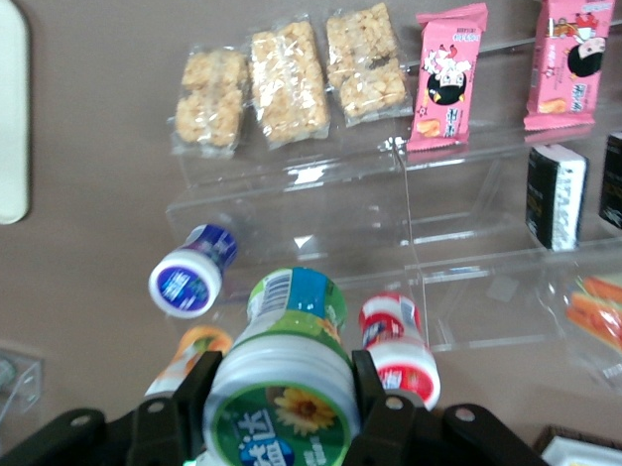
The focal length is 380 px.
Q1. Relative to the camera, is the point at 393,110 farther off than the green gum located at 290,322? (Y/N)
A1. Y

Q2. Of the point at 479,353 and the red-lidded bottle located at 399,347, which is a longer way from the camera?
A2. The point at 479,353

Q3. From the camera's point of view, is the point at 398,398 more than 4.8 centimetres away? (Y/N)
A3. Y

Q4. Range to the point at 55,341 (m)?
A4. 0.568 metres

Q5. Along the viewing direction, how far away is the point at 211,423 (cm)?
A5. 12.3 centimetres

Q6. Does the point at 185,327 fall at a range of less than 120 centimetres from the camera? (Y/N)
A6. Y

